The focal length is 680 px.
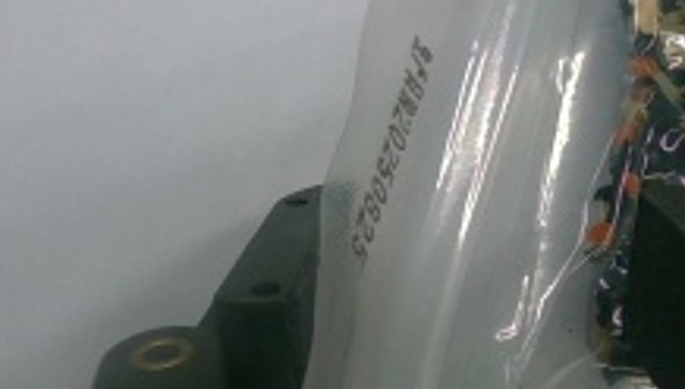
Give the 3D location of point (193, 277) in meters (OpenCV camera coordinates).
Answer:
(-0.022, 0.013, 0.108)

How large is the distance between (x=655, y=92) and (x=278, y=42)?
0.234ft

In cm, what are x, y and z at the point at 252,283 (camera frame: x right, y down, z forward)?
(-1.0, 1.0, 7.8)

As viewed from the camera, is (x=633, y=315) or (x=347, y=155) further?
(x=347, y=155)

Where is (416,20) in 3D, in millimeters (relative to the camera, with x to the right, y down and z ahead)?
(15, -35, 141)

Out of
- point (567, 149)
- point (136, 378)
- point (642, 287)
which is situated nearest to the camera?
point (136, 378)

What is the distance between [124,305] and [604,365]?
0.071 metres

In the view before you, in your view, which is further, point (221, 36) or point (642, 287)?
point (221, 36)

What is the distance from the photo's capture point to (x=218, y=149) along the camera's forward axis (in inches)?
4.73

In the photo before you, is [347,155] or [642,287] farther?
[347,155]

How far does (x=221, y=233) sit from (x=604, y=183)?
0.202 ft

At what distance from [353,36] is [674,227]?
7.6 cm

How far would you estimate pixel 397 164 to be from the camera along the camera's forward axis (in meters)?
0.109

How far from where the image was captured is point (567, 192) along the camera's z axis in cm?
10.8

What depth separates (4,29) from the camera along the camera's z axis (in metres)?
0.125

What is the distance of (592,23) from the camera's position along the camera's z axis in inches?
5.15

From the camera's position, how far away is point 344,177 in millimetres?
114

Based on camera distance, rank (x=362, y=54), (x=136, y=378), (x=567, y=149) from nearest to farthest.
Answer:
(x=136, y=378) < (x=567, y=149) < (x=362, y=54)

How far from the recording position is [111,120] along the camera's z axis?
0.392 feet

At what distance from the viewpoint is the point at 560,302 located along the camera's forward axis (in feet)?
0.322

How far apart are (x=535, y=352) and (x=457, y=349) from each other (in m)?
0.012

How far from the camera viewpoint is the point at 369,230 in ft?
0.331

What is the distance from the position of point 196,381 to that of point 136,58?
75mm
